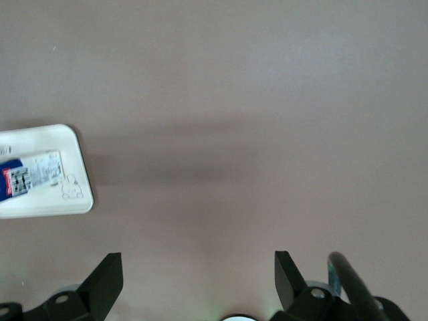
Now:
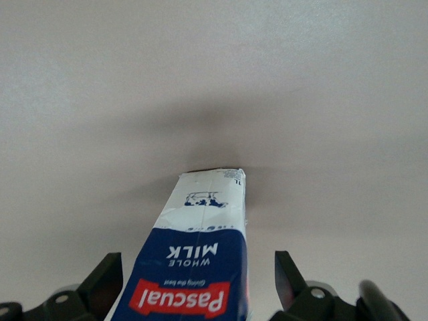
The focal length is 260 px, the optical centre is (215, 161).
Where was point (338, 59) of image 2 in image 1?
[335, 114]
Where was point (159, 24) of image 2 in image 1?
[250, 83]
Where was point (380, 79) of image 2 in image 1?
[354, 128]
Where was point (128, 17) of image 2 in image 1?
[235, 77]
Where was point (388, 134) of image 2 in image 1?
[356, 155]
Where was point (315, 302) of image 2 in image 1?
on the gripper
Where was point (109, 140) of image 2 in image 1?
[207, 136]
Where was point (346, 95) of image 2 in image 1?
[337, 132]
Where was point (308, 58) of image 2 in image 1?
[321, 112]
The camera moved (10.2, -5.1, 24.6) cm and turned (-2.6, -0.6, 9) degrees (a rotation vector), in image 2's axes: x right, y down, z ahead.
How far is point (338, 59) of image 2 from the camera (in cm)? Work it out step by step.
Same point in image 1: (335, 114)
Lens distortion: small
Without the rotation = (335, 114) rotated by (2.6, 0.6, -9) degrees = (330, 83)
Parallax in y = 83 - 59 = 24 px
Pixels from centre = 83 - 161 = -78 px
Depth = (focal length * move down - pixels from centre * move ahead) / parallax = (260 * (-5.1) - (-78) * 24.6) / 24 = (-1326 - (-1918.8)) / 24 = 592.8 / 24 = 24.7 cm
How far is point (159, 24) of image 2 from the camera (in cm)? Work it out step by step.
Same point in image 1: (250, 83)
Lens distortion: small
Without the rotation = (250, 83) rotated by (2.6, 0.6, -9) degrees = (240, 65)
Parallax in x = 240 - 159 = 81 px
Pixels from centre = 240 - 215 = 25 px
Depth = (focal length * move right - pixels from centre * move ahead) / parallax = (260 * 10.2 - 25 * 24.6) / 81 = (2652 - 615) / 81 = 2037 / 81 = 25.1 cm
